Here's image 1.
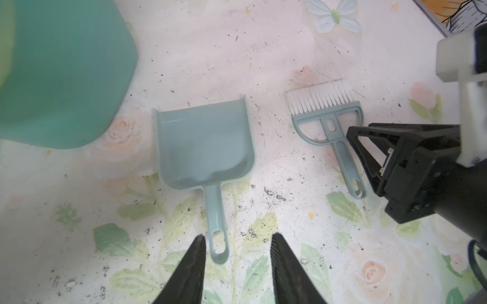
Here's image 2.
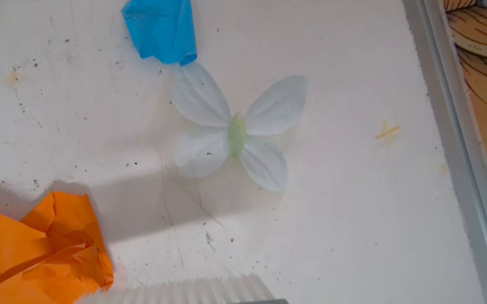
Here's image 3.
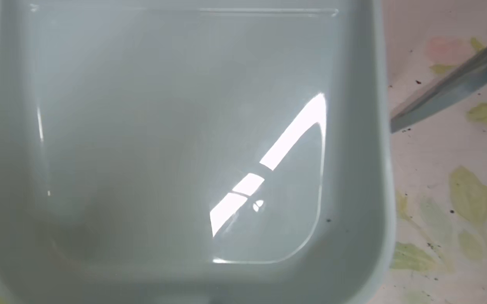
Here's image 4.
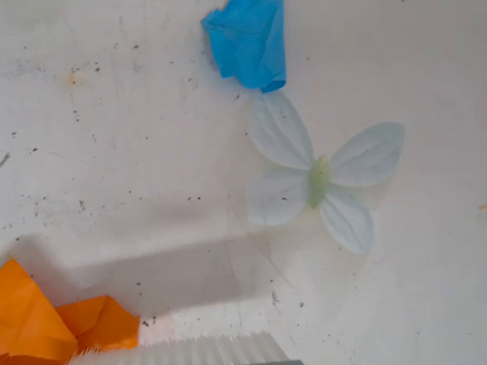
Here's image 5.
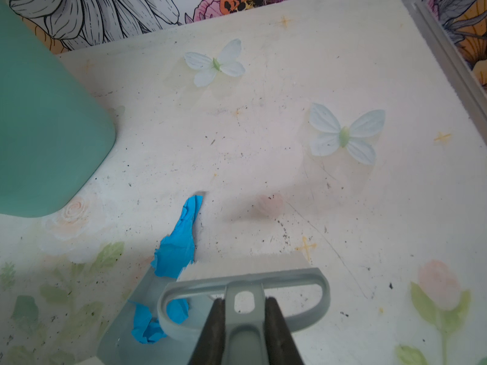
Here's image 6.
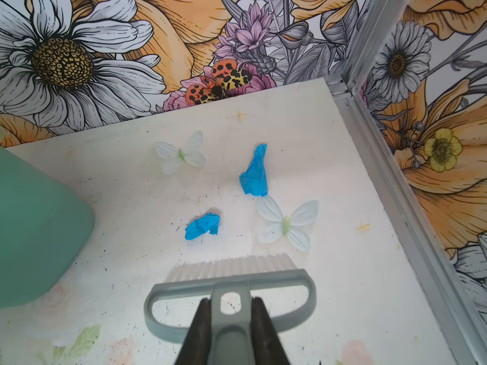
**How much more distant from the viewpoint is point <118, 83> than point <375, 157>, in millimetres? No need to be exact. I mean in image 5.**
About 103 mm

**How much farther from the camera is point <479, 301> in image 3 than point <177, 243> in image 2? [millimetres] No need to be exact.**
49 mm

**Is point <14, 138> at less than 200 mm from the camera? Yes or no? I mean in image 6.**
No

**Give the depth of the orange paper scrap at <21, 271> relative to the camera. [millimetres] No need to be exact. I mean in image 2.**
About 158 mm

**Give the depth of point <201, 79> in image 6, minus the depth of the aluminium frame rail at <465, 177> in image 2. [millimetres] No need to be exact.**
123 mm

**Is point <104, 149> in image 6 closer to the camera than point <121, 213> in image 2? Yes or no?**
No

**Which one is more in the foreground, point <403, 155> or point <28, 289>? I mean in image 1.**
Point <403, 155>

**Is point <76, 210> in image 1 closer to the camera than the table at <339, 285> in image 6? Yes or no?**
Yes

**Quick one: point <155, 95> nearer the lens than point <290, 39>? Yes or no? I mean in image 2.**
Yes

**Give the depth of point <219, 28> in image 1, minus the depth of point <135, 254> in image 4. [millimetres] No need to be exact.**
101 mm

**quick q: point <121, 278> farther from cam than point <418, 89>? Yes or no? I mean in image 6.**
No

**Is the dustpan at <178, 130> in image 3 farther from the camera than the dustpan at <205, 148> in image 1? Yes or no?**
No

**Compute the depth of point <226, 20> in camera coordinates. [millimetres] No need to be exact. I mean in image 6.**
About 358 mm

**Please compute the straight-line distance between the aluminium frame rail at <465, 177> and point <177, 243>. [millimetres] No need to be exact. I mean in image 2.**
About 251 mm

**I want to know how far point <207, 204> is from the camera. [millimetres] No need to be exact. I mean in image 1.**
About 237 mm

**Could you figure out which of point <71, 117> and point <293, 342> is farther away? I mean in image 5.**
Point <71, 117>

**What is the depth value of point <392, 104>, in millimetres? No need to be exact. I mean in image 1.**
About 294 mm

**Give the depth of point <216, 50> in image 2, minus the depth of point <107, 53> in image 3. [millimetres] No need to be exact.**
156 mm

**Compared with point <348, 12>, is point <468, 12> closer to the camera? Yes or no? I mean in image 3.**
No

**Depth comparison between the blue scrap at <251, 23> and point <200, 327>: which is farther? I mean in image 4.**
The blue scrap at <251, 23>

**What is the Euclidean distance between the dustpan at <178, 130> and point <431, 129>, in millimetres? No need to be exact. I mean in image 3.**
About 314 mm

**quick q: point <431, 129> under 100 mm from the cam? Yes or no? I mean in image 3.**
No

